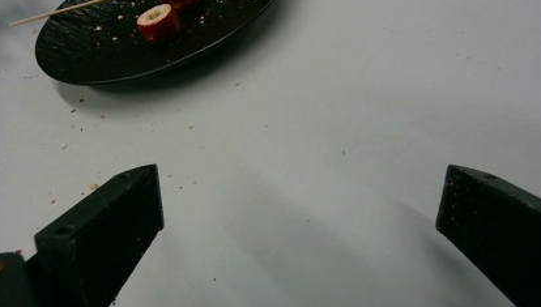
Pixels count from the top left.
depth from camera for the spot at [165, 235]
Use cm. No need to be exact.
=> 13 cm
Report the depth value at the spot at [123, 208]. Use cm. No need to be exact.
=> 7 cm
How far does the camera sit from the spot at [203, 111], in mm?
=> 170 mm
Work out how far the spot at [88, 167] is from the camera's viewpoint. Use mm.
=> 164 mm
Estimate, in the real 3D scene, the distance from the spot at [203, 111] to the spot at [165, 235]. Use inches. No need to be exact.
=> 3 in
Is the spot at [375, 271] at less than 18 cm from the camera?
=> Yes
